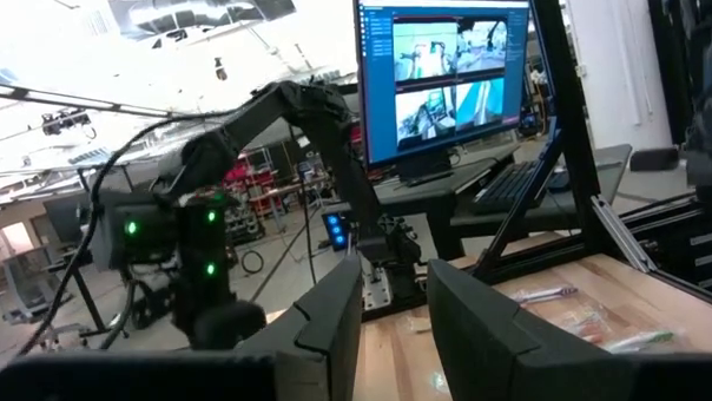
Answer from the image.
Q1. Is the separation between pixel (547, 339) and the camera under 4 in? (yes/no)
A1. yes

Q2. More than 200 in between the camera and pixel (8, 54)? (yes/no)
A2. no

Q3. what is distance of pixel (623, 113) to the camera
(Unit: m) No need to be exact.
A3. 4.05 m

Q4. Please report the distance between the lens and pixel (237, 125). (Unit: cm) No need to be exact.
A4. 48 cm

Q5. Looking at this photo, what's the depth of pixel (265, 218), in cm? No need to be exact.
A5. 540 cm

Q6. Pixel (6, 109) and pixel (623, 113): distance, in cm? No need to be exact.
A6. 704 cm

